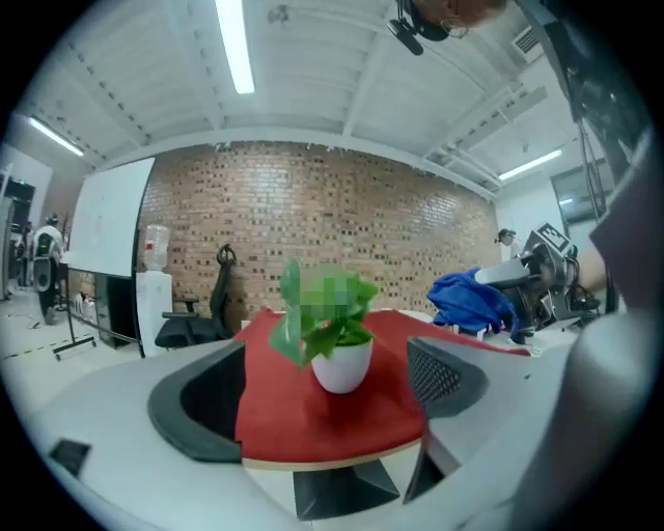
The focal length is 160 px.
The camera sees the spot at (437,267) at a depth of 2.02 m.
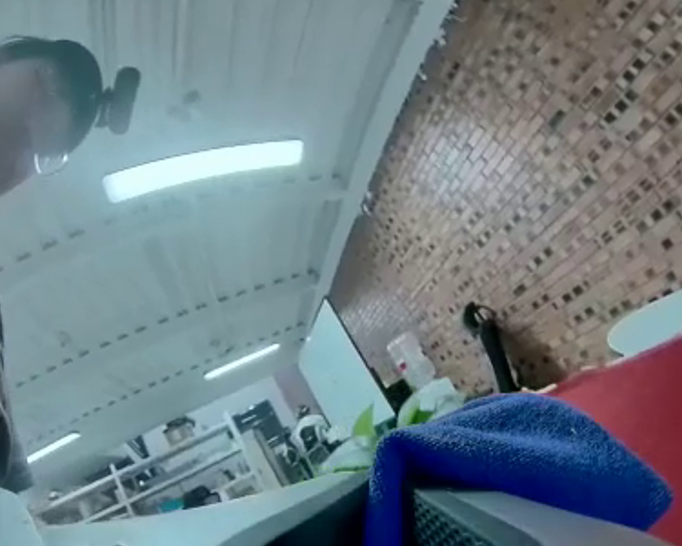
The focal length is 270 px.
The camera sees the spot at (379,415) at a depth of 1.66 m.
